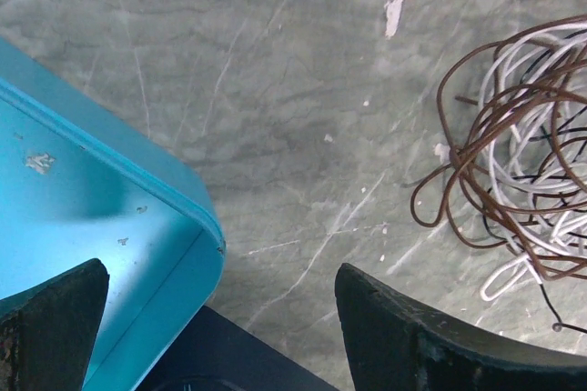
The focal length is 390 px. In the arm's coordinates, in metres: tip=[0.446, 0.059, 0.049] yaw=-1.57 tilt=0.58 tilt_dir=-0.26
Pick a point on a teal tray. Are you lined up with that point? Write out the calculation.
Teal tray: at (10, 185)
Going straight down, the gripper lands at: (211, 239)
Gap right in the picture: about -0.084 m
Gap up in the picture: about 0.024 m
Picture right, in the arm's axes = (cos(yaw), sin(yaw)) = (cos(-1.57), sin(-1.57)) = (0.001, -1.000)
Picture up, in the arm's axes = (-sin(yaw), cos(yaw)) = (1.000, 0.001)
Move = gap right * picture right + gap up * picture up = -0.084 * (0.001, -1.000) + 0.024 * (1.000, 0.001) = (0.024, 0.084) m
Target = tip + move = (0.446, 0.059) + (0.024, 0.084) = (0.470, 0.143) m
Length of the move = sqrt(0.024^2 + 0.084^2) = 0.087 m
Lined up (within 0.02 m)? 0.087 >= 0.02, so no
